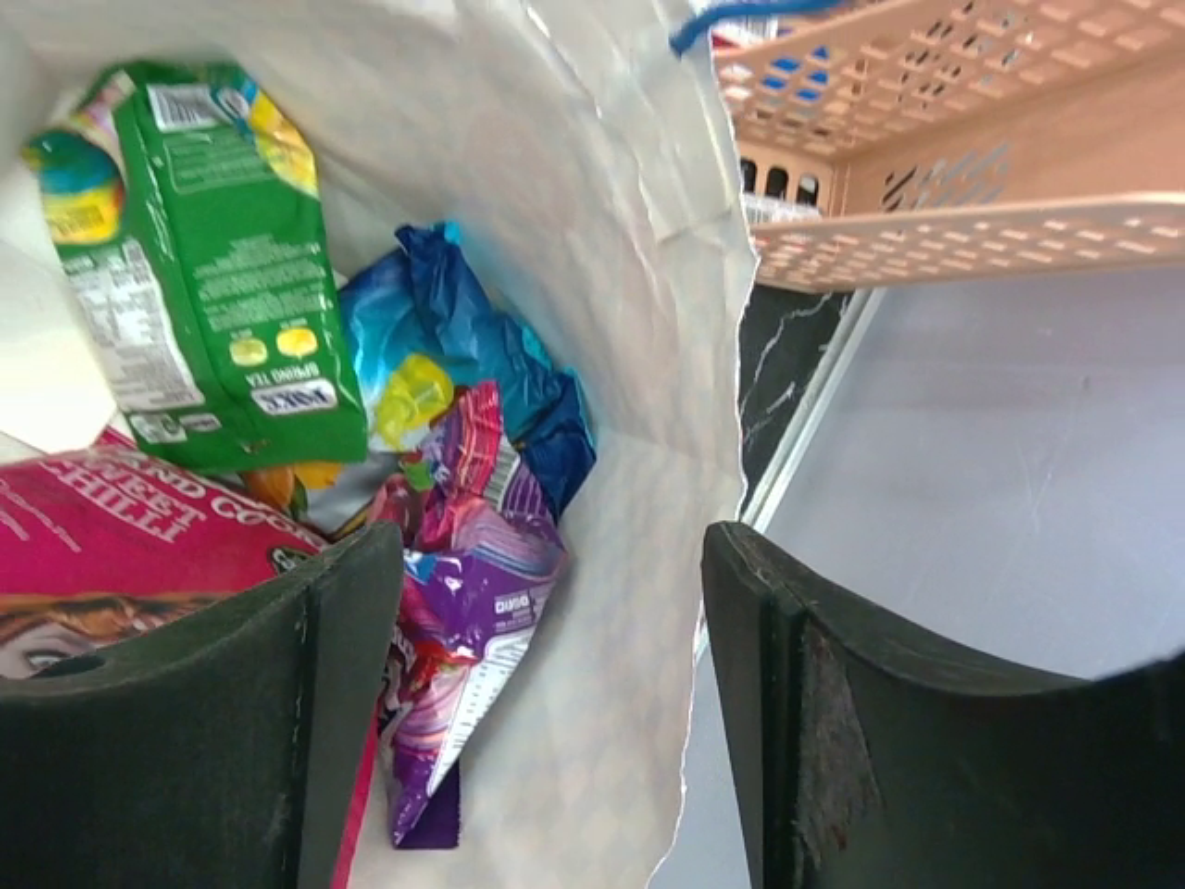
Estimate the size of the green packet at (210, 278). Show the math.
Real size ≈ 16.9 cm
Edge pixels: (135, 64), (276, 464)
Size in the image = √((276 - 135)² + (464 - 64)²) = 424 px
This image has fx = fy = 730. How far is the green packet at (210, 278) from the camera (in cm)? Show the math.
Distance from the camera = focal length × real size / size in the image = 730 × 16.9 / 424 = 29.1 cm
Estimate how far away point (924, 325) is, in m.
0.493
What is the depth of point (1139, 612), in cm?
32.1
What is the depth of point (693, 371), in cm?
21.4
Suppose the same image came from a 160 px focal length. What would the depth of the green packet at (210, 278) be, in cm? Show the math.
Distance from the camera = focal length × real size / size in the image = 160 × 16.9 / 424 = 6.4 cm
